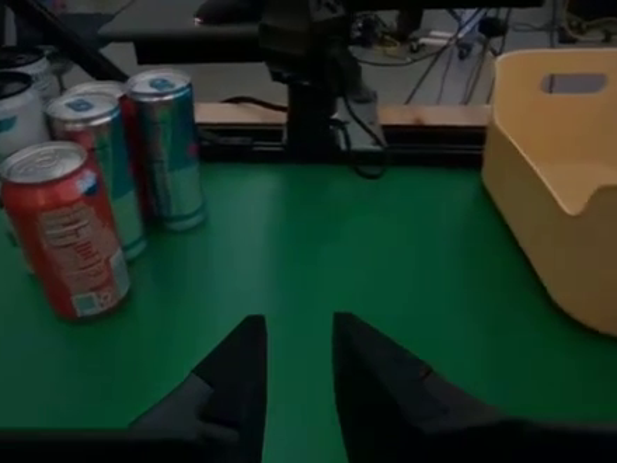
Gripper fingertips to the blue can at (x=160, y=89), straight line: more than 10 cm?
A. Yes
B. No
A
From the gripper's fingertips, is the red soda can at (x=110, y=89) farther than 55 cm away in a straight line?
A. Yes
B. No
B
